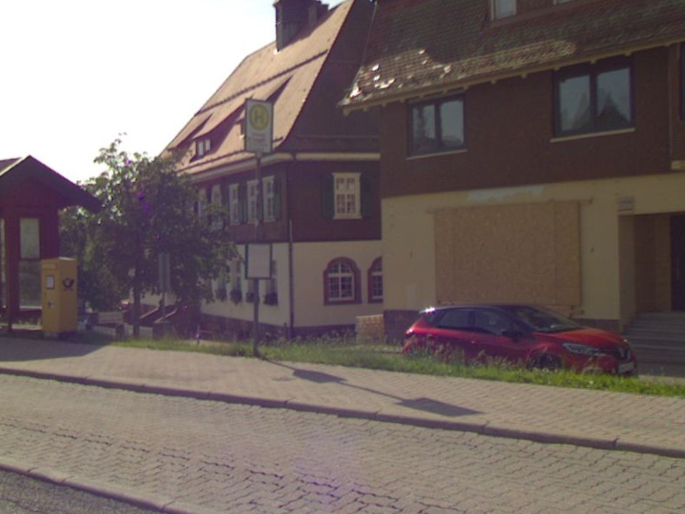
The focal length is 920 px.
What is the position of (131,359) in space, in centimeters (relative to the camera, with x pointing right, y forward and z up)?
(-278, 1180, -132)

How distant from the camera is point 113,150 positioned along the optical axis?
3687 cm

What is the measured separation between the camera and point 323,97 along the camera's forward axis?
4129 cm

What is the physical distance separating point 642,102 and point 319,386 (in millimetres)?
15500

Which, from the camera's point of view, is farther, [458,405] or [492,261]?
[492,261]

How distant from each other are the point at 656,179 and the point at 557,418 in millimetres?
15917

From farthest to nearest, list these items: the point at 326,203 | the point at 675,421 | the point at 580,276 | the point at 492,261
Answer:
1. the point at 326,203
2. the point at 492,261
3. the point at 580,276
4. the point at 675,421

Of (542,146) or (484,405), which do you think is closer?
(484,405)

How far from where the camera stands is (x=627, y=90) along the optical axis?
22.9 metres

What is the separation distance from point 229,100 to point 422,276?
3129cm

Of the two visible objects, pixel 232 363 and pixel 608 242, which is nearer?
pixel 232 363

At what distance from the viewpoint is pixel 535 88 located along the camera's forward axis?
81.1 ft

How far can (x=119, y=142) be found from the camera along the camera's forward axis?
37375 millimetres

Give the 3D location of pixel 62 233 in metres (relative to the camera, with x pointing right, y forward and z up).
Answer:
(-5.45, 17.25, 0.45)

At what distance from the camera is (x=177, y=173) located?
35.9 m

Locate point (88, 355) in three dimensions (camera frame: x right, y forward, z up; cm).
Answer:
(-352, 1236, -134)

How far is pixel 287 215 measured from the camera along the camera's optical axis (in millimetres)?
39083

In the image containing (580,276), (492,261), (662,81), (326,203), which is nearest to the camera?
(662,81)

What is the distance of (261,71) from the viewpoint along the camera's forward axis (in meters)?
54.2

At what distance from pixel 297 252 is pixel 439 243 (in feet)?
42.4

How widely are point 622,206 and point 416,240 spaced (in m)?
6.24

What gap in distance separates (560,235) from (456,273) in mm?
3333

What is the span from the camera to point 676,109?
22087mm
